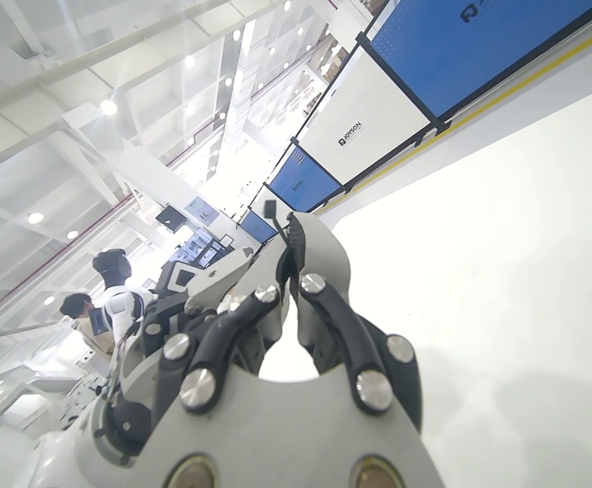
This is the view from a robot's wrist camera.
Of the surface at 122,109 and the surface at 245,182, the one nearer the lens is the surface at 122,109.
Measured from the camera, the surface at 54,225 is nineteen feet away.
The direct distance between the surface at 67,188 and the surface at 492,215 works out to twenty-five feet.
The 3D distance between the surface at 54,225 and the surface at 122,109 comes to twelve feet.
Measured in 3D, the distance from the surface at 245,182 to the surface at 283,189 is eleven feet.
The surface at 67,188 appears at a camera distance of eighteen feet.
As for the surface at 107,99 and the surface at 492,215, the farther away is the surface at 107,99.
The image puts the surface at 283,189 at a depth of thirteen feet.
